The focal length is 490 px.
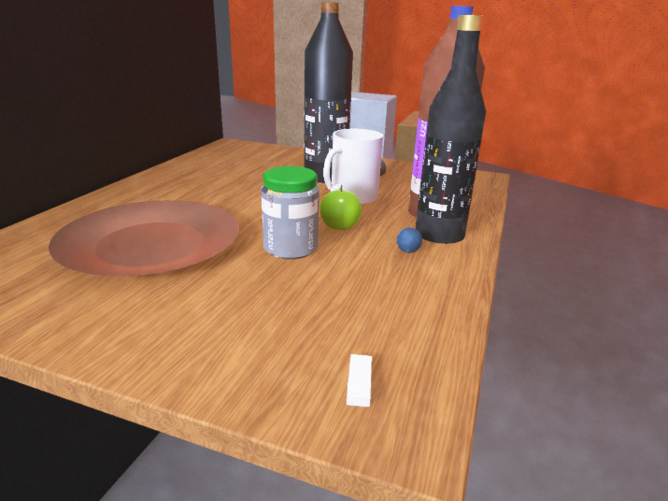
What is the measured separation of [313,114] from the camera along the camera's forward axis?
35.37 inches

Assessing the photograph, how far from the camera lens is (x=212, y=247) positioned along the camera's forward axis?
660mm

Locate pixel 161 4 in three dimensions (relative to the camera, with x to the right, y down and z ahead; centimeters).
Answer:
(-33.8, -48.1, 95.9)

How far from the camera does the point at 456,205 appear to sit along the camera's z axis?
2.280 feet

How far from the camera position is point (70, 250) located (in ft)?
2.083

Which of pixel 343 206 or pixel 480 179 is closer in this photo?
pixel 343 206

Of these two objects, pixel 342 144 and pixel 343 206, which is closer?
pixel 343 206

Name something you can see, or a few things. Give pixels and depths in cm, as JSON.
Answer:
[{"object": "bottle", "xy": [326, 89], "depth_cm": 87.1}, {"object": "ball", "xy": [409, 240], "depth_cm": 66.8}, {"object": "jar", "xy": [290, 212], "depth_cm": 62.5}]

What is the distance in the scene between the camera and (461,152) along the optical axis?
660mm

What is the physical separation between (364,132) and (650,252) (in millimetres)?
1952

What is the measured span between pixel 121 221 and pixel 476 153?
527 mm

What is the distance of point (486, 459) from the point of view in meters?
1.178

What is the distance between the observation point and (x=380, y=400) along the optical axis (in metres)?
0.430

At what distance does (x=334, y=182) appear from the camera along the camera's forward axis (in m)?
0.864

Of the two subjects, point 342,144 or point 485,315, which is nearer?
point 485,315

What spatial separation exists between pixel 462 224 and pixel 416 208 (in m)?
0.105

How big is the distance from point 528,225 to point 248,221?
2.037 m

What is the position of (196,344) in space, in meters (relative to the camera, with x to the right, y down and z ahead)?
(-0.139, 0.095, 0.491)
